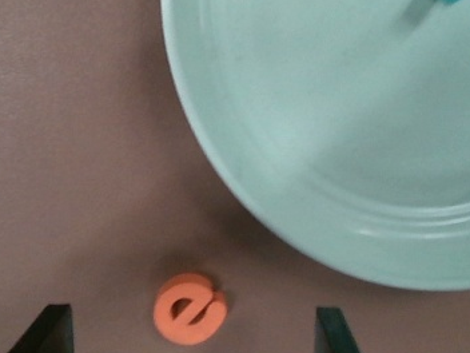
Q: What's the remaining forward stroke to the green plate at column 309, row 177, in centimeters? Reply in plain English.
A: Measured along the approach axis, the fingertips are short of the green plate at column 309, row 177 by 3 cm.
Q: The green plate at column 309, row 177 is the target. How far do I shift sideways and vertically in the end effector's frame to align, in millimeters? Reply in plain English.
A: To line the gripper up with the green plate at column 309, row 177 in its own frame, it should move 39 mm right and 43 mm up.
